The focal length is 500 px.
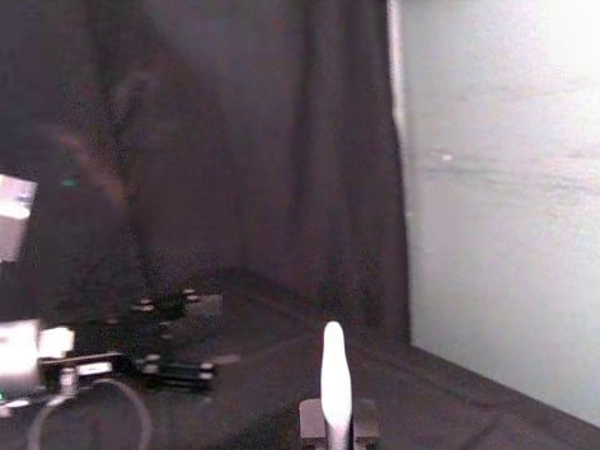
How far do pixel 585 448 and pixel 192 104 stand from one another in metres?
0.720

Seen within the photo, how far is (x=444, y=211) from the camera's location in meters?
0.902

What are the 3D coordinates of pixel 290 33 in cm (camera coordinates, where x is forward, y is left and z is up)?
(86.4, 1.6, 33.0)

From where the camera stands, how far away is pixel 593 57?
2.131 ft

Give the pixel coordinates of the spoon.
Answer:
(332, 398)

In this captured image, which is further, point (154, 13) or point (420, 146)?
point (420, 146)

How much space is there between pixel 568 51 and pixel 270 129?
0.479 metres

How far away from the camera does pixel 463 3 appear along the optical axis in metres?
0.783

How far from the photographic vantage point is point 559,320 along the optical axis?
0.763 meters

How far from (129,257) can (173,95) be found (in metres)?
0.285

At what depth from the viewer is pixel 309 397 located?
51.5 centimetres

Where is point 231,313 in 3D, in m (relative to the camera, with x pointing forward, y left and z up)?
(0.742, 0.101, -0.131)

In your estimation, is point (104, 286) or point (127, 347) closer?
point (127, 347)

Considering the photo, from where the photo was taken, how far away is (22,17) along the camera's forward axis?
27.91 inches

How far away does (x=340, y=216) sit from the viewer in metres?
0.959

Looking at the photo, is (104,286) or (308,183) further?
(308,183)

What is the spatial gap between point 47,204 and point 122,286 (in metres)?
0.185

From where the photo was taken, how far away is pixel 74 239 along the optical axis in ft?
2.676
